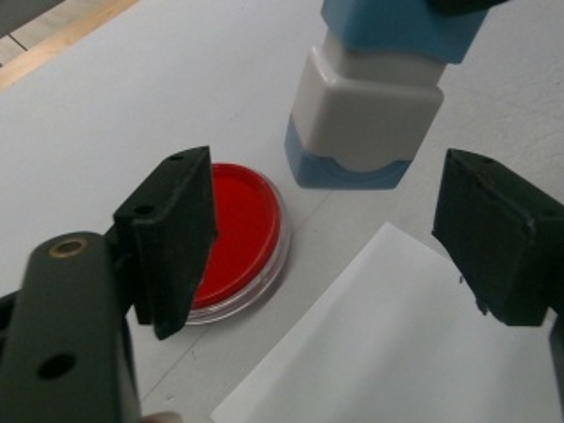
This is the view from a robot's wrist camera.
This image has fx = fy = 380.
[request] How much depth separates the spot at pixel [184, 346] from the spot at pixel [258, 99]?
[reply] Approx. 8.1 cm
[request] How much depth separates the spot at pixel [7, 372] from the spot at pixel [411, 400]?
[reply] Approx. 7.7 cm
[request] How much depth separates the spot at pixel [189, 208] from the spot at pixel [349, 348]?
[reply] Approx. 5.2 cm
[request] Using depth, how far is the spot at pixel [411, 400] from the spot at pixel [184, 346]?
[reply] Approx. 9.2 cm
